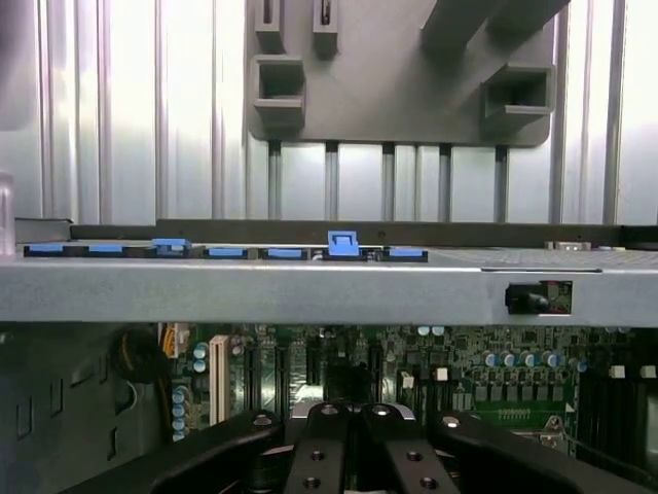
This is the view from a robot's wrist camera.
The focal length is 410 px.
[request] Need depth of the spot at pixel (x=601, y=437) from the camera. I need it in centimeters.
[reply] 27.1 centimeters
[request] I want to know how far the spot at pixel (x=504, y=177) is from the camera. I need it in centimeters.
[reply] 28.5 centimeters
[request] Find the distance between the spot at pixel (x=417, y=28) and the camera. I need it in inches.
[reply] 10.7 inches
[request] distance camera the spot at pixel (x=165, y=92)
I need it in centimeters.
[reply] 27.6 centimeters
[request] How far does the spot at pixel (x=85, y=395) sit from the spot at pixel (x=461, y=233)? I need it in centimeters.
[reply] 23.2 centimeters
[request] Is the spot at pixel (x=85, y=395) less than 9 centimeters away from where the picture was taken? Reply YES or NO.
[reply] NO
